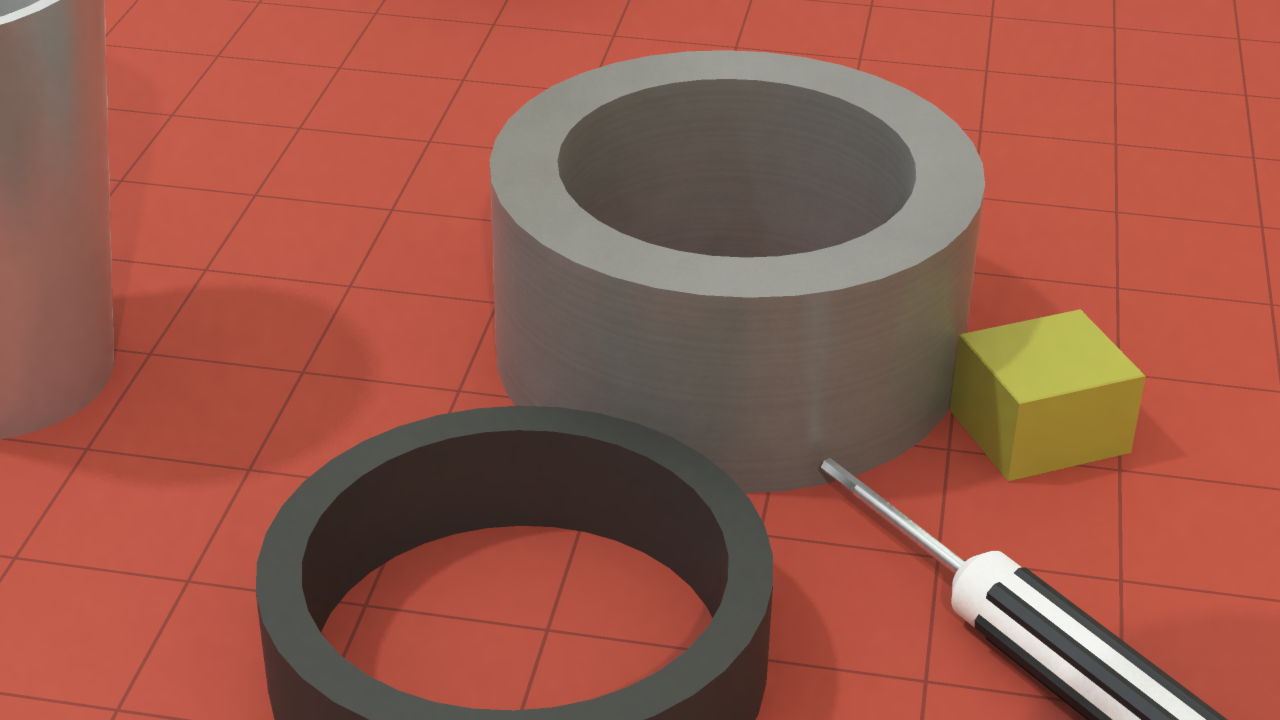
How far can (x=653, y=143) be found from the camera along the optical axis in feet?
1.554

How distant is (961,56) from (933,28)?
1.9cm

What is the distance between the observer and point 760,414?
0.411 meters

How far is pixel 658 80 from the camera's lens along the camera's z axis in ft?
1.534

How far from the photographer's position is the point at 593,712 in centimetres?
33.7

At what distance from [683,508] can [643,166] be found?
0.368 ft

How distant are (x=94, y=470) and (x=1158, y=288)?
0.809 feet

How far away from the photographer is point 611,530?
409 mm

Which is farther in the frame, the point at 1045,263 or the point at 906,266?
the point at 1045,263

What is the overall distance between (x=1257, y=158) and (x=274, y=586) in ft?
0.991

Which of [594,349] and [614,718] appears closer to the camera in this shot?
[614,718]

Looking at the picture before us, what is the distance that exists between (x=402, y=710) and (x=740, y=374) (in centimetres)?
10.5

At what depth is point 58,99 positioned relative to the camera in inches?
15.58

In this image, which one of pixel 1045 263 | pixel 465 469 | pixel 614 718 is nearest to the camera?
pixel 614 718

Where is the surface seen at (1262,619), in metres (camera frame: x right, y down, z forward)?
(0.119, 0.049, 0.393)

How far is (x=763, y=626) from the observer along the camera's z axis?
1.175ft

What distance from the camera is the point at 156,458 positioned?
430 mm

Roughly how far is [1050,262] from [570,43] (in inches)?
6.48

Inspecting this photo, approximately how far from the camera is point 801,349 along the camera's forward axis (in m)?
0.403

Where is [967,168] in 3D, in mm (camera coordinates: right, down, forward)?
(69, -41, 437)

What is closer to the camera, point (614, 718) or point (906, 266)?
point (614, 718)

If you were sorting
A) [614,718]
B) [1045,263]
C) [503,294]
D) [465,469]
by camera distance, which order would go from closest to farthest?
[614,718], [465,469], [503,294], [1045,263]

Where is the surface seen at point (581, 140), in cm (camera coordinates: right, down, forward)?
(-1.3, -4.8, 45.5)
